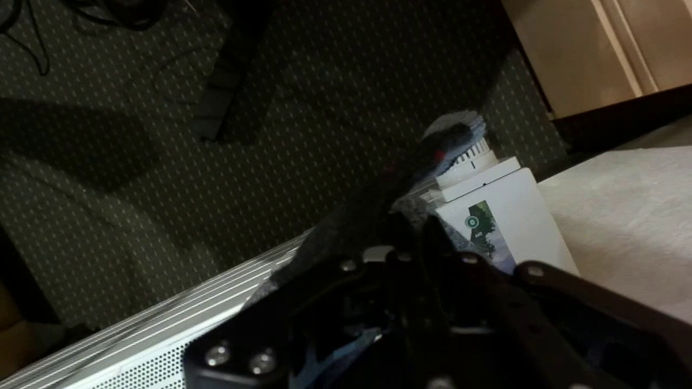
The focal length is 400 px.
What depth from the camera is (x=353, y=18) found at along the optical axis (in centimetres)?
95.9

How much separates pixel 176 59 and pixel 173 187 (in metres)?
0.326

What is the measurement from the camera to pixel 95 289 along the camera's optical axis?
1.064 m

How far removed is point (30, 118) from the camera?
3.440ft

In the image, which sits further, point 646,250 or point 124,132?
point 124,132

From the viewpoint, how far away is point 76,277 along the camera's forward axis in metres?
1.067

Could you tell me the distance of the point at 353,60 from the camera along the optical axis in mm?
970

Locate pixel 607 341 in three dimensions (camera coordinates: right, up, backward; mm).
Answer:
(67, -37, -102)

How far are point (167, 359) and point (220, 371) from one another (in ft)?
1.253

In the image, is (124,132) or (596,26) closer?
(596,26)

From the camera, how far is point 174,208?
3.399 ft

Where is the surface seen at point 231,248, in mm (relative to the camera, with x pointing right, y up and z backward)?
(-299, -136, -1032)

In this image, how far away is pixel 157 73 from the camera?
1.013 meters

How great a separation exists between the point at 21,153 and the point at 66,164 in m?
0.130

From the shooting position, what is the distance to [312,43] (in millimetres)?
973

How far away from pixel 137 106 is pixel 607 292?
1.129m

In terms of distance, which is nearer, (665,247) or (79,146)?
(665,247)
